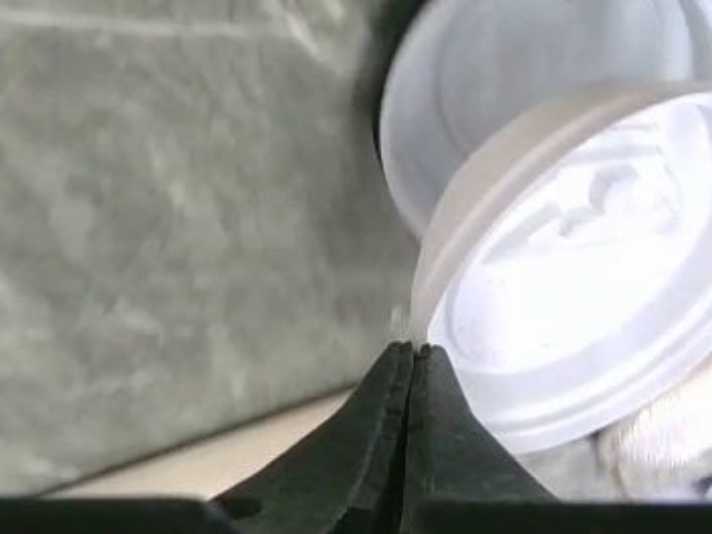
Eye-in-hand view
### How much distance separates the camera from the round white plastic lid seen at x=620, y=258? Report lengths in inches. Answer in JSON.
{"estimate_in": 6.6}

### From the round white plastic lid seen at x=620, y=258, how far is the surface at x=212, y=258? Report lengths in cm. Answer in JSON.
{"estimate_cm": 11.6}

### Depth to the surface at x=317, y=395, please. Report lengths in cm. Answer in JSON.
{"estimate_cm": 29.4}

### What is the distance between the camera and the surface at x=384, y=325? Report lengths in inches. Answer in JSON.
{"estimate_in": 10.9}

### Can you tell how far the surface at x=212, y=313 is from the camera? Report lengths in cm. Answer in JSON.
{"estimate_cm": 24.6}

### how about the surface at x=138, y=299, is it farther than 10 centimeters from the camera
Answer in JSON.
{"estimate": true}

